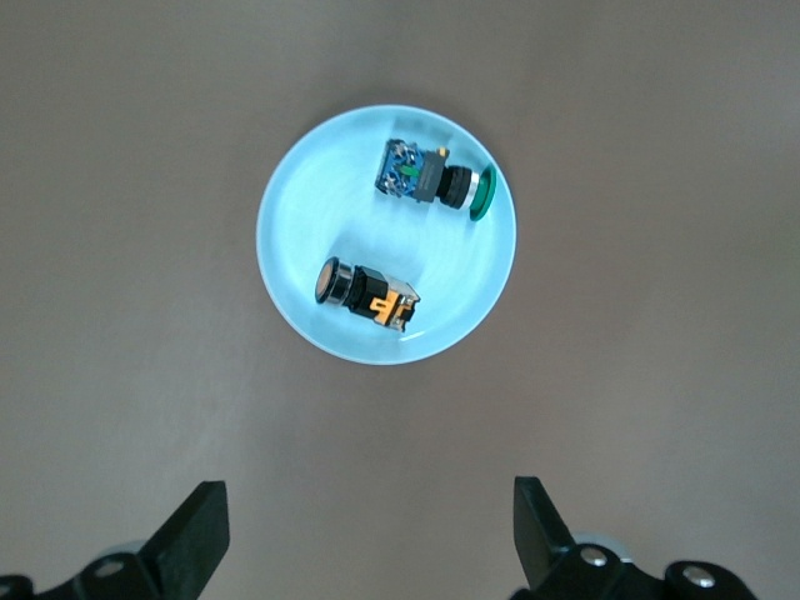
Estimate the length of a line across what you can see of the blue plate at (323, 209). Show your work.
Real size ~ 18.3 cm
Opposite edges: (256, 235), (515, 235)
Apparent size = 515 - 256 = 259 px
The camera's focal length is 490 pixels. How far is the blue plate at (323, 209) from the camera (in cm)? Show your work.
Depth = focal length * real size / apparent size = 490 * 18.3 / 259 = 34.6 cm
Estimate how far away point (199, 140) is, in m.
0.317
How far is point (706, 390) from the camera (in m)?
0.456
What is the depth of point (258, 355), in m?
0.371
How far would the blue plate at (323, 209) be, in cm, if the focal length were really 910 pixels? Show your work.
Depth = focal length * real size / apparent size = 910 * 18.3 / 259 = 64.3 cm
